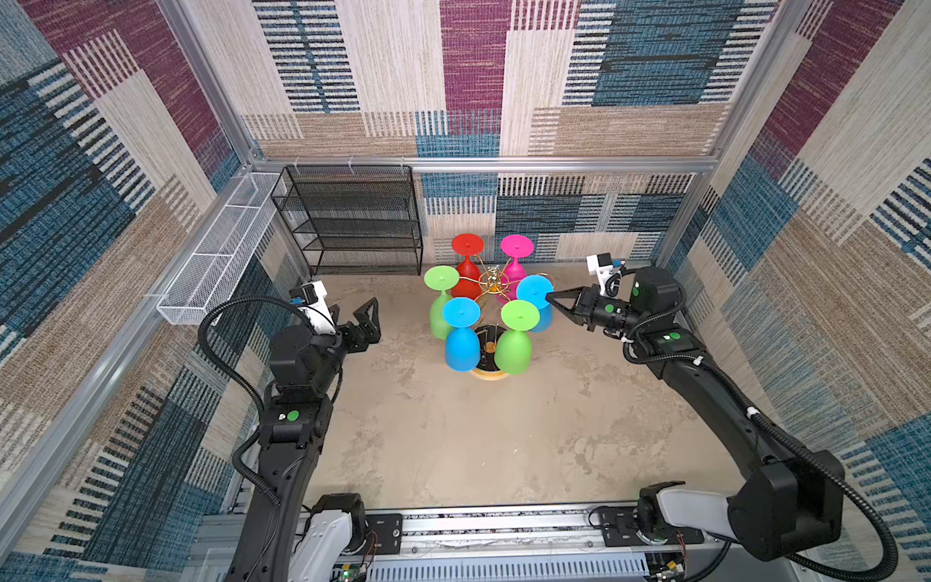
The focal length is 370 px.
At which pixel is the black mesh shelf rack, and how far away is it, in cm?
(356, 220), 112.4 cm
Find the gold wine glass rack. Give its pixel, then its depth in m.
(488, 335), 0.943 m
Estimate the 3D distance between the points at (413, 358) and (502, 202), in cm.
51.9
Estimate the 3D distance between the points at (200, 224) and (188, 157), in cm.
13.5
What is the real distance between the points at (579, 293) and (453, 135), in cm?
51.9
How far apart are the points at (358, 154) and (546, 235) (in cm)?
60.6
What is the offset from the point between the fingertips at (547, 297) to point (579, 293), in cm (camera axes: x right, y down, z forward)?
5.3, -0.7, -4.4
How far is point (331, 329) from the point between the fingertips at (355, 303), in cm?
10.2
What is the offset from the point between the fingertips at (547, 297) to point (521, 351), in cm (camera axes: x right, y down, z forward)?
-4.8, 11.5, 2.6
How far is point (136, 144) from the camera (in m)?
0.631
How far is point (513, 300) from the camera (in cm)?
74.4
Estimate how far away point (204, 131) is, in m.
0.796
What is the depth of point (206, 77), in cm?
77.6
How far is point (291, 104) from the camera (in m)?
0.848
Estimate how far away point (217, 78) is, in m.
0.798
